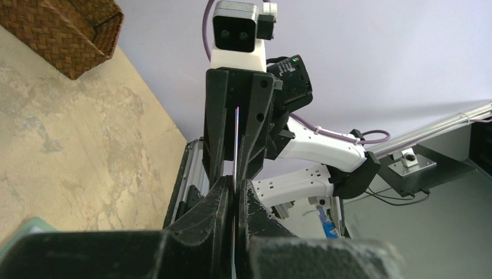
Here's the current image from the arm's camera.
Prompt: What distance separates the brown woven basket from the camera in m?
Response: 0.370 m

